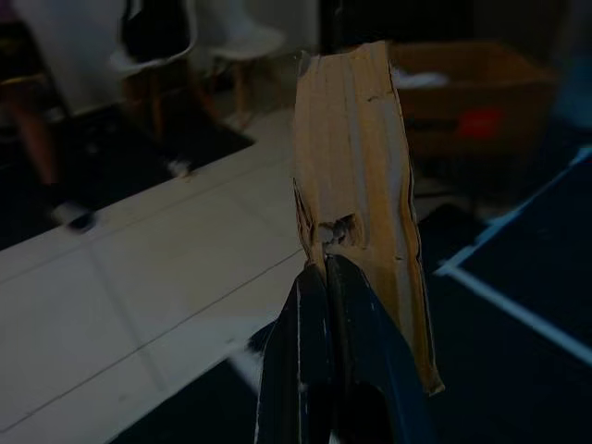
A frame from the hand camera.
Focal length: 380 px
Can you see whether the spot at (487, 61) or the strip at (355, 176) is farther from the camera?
the spot at (487, 61)

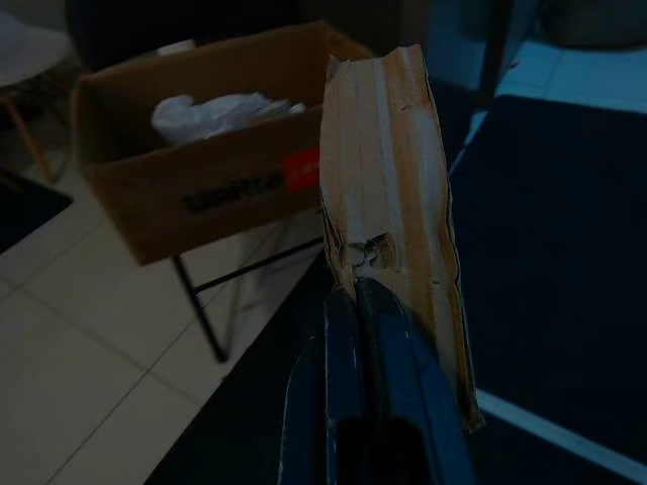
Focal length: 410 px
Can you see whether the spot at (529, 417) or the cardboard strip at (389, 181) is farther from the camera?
the spot at (529, 417)

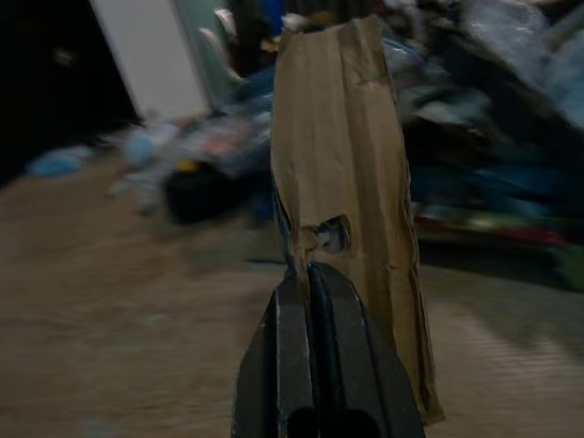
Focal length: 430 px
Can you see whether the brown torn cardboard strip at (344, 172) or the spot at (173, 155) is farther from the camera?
the spot at (173, 155)

